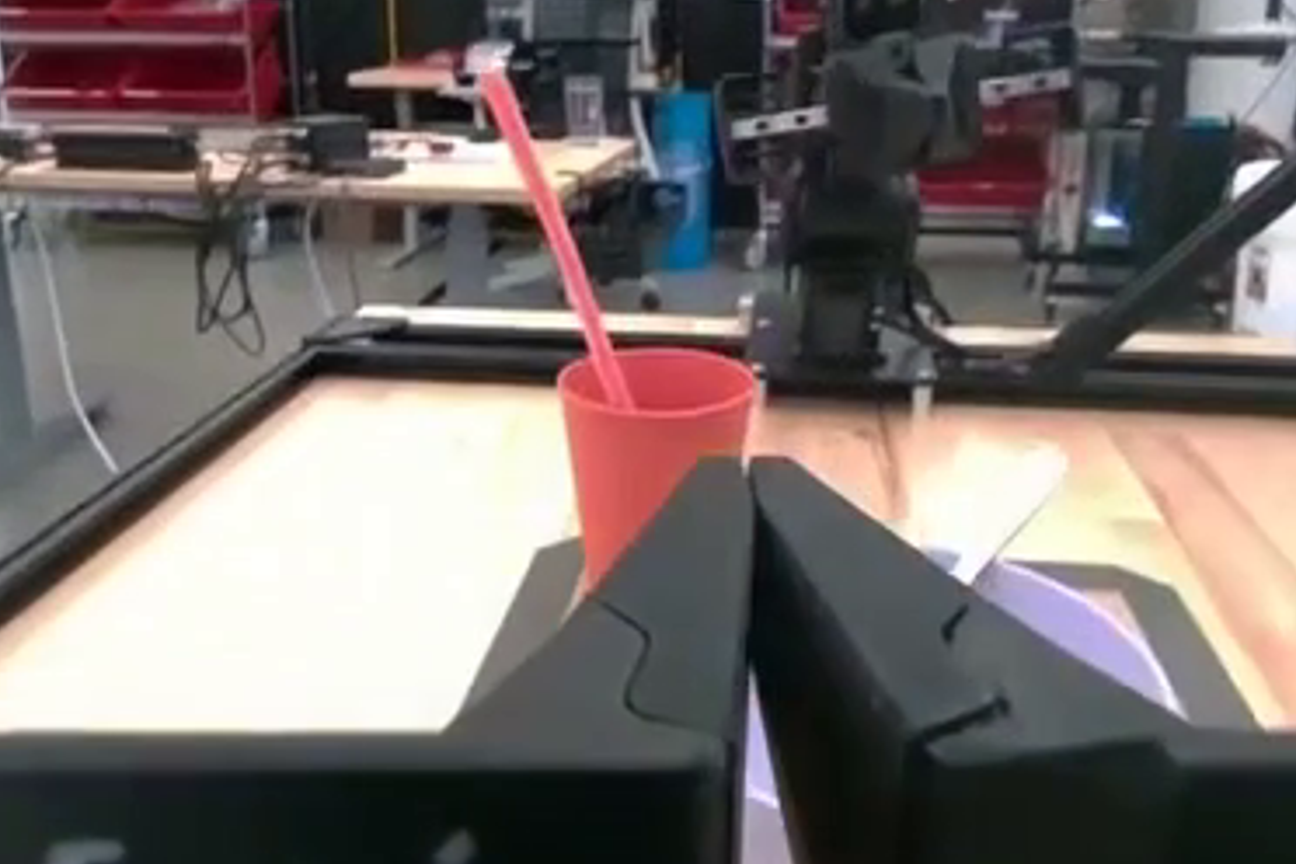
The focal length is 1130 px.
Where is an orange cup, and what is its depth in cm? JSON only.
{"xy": [635, 447], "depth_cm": 43.4}
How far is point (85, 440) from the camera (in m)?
2.949
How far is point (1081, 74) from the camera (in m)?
0.567
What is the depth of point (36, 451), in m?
2.862
